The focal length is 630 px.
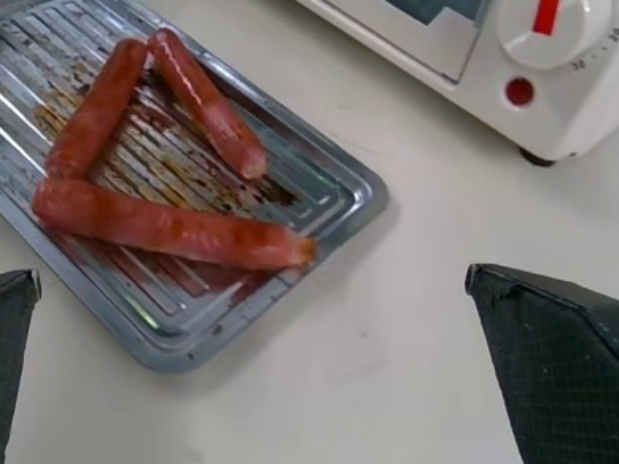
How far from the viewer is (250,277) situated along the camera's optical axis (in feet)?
0.808

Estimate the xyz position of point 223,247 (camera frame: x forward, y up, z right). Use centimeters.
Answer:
(23.3, -0.6, -3.2)

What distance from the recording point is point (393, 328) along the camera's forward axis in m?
0.256

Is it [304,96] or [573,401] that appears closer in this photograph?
[573,401]

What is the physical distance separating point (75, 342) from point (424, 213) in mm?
169

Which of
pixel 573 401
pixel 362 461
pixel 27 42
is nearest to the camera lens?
pixel 573 401

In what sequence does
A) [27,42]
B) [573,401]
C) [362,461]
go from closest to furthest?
[573,401], [362,461], [27,42]

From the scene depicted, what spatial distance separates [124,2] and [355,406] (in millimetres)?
262

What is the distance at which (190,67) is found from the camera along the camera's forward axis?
1.000 ft

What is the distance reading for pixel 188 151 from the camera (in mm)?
290

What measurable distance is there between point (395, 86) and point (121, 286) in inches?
8.39

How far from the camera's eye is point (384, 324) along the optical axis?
25.6 cm

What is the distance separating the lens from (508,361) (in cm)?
9.6

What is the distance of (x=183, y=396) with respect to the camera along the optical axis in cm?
22.2

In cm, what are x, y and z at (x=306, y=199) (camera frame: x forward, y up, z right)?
(28.6, 1.5, -0.2)

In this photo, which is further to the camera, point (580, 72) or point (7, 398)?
point (580, 72)

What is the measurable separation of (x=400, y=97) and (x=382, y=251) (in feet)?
0.393

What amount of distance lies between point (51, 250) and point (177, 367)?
0.067 metres

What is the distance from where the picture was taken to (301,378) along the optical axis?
23.4 centimetres

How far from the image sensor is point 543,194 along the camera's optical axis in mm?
328

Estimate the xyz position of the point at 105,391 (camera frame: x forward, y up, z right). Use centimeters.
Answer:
(21.8, -5.8, -7.3)

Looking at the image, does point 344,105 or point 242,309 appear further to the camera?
point 344,105

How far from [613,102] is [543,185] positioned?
53 millimetres
